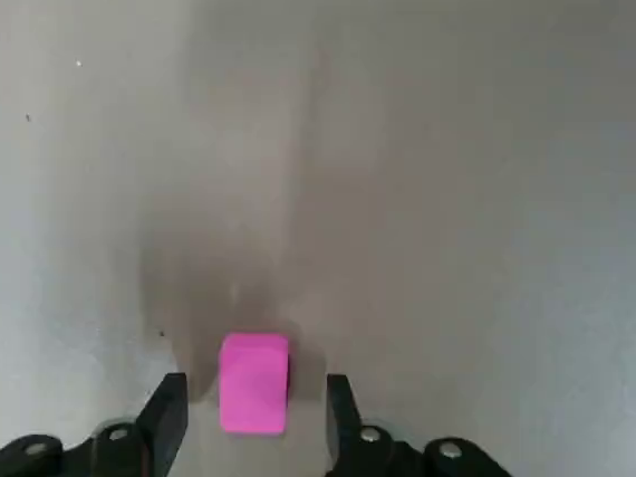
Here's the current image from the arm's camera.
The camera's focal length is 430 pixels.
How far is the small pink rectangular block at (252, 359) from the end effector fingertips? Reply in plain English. roughly 2 cm
